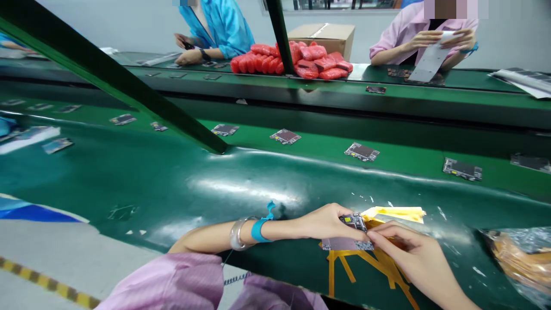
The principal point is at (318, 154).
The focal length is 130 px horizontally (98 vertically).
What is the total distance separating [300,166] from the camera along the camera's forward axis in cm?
38.7

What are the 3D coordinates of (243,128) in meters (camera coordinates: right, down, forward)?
(-0.286, -0.131, 0.516)

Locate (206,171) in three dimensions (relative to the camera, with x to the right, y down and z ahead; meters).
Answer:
(-0.334, 0.070, 0.400)

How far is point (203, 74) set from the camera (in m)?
0.819

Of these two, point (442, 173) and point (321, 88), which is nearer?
point (442, 173)

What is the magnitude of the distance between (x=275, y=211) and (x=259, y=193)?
0.250 feet

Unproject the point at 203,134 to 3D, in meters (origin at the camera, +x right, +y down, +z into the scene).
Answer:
(-0.301, -0.067, 0.350)

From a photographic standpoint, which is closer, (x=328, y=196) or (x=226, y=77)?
(x=328, y=196)

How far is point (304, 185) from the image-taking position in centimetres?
36.0

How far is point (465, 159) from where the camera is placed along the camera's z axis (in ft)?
1.345

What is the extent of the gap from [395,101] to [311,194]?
611 mm

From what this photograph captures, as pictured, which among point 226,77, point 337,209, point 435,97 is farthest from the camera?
point 226,77

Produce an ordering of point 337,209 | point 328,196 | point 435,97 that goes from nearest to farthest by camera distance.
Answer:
point 337,209 < point 328,196 < point 435,97

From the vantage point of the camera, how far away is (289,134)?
482 mm

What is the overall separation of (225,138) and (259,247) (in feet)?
1.453

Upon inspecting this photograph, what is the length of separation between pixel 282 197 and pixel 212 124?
489 millimetres

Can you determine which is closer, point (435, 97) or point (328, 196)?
point (328, 196)

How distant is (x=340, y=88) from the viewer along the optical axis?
67.3 cm

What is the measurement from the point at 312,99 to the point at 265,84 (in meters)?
0.337

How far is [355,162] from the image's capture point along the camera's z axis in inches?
15.66

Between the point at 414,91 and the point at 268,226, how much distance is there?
2.885ft

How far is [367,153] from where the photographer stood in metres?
0.425

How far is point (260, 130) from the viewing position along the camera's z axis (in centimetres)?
50.5
